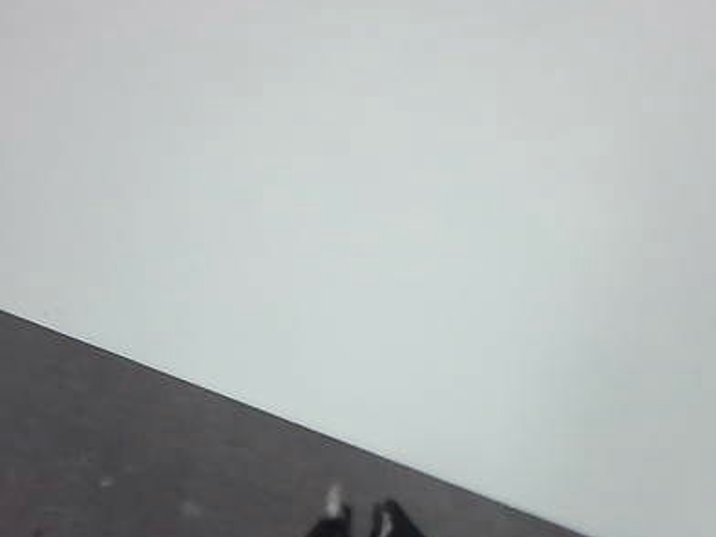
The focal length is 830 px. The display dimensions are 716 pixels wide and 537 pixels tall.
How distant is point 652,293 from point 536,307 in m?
0.114

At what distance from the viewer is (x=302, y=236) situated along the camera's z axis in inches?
29.34

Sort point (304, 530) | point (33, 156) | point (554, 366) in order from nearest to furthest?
point (304, 530), point (33, 156), point (554, 366)

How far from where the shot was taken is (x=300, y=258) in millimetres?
752

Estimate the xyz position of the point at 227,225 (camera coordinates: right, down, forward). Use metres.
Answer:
(-0.115, -0.038, 0.736)

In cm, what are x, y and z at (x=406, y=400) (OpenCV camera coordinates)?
(4.8, 13.1, 81.4)

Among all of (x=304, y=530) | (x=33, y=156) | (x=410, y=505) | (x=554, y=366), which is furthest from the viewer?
(x=554, y=366)

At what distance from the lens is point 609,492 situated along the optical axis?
87.5 cm

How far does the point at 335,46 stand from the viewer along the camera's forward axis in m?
0.698

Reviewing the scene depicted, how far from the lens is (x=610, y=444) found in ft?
2.800

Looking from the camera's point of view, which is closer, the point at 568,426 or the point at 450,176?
the point at 450,176

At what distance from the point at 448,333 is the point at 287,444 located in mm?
186

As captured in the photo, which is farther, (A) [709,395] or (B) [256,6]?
(A) [709,395]

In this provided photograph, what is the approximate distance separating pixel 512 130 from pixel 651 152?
129mm

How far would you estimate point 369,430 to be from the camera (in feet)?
2.698

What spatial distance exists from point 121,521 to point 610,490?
540 mm

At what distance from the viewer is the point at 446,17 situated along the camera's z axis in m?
0.698

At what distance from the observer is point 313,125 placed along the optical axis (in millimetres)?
715

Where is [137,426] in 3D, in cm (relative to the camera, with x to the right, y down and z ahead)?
(-18.0, 12.9, 67.3)

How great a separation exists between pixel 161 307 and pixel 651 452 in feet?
1.714

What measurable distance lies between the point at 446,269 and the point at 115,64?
13.07 inches

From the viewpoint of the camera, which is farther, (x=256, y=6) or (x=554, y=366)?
(x=554, y=366)

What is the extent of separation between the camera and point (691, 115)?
74.3 cm
